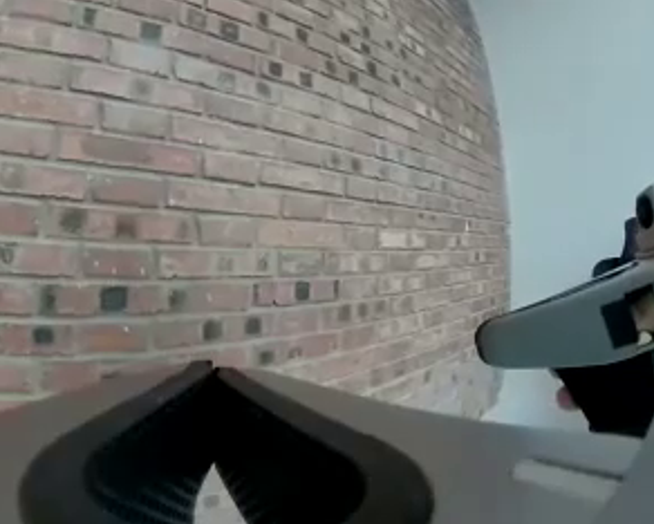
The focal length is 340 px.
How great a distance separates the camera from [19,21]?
285mm

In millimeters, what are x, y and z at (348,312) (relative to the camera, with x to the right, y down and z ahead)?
(50, 116, 816)

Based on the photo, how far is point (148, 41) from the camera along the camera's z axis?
17.55 inches

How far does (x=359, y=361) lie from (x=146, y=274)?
0.56 m

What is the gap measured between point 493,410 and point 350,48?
167.0 centimetres

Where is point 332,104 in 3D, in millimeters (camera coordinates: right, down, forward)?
(28, -371, 767)

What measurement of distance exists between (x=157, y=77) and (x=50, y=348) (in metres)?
0.48

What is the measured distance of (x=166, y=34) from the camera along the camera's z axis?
0.47m

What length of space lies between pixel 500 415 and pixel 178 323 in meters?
1.72

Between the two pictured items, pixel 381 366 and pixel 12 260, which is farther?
pixel 381 366

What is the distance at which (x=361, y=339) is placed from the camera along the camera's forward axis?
2.805 ft

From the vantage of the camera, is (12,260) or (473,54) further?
(473,54)

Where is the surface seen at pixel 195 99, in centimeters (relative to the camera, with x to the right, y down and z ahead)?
(-21.9, -28.8, 51.8)

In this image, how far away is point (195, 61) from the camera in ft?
1.68

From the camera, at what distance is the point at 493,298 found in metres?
1.50

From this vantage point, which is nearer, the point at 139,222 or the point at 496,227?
the point at 139,222

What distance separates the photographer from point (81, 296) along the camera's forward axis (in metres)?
0.41

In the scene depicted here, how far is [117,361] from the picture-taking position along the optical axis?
1.478 feet

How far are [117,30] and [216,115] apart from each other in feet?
0.77

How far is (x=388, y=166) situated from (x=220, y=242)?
54.6cm

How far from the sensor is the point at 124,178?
1.439 feet

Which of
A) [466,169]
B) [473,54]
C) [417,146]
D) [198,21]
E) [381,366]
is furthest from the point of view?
[473,54]

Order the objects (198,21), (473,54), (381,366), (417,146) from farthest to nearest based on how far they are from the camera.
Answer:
(473,54), (417,146), (381,366), (198,21)
